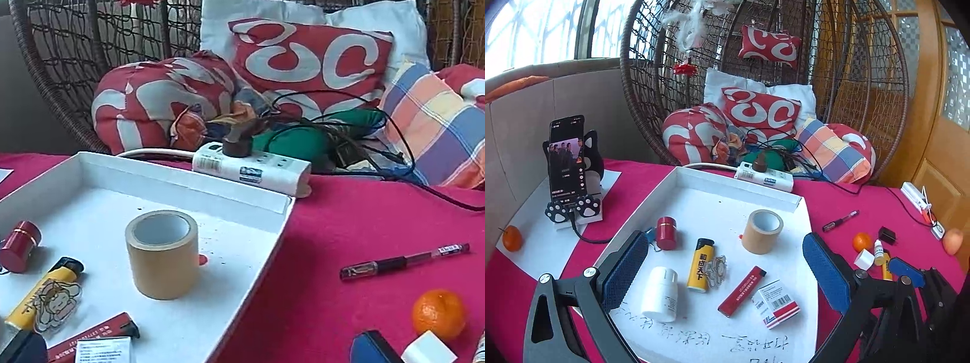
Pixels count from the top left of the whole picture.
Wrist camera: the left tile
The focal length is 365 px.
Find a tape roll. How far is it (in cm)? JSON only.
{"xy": [163, 262], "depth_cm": 24.3}
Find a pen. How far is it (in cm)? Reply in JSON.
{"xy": [403, 262], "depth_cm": 26.8}
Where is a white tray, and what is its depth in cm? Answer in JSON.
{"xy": [263, 264], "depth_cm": 23.4}
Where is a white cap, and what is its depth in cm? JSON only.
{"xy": [429, 353], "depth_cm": 17.6}
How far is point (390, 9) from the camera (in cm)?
68.6
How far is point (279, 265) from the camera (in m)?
0.289
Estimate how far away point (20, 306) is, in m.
0.243
